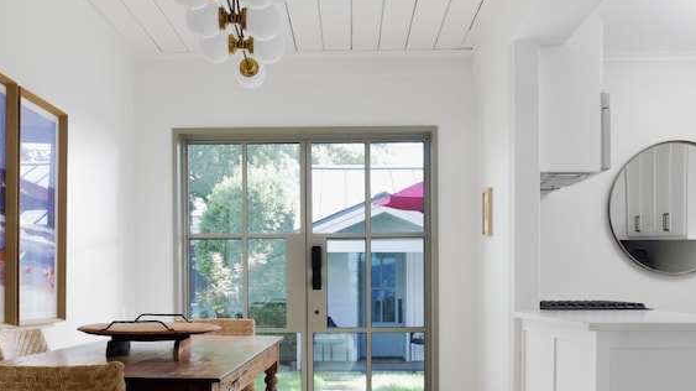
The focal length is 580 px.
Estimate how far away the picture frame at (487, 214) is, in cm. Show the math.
Opposite edges: (487, 187), (487, 236)
Actual size ≈ 31.1 cm
Size in the image = 236 − 187 = 49 px
Distance from the camera = focal length × actual size ÷ size in the image = 580 × 31.1 ÷ 49 = 368.1 cm
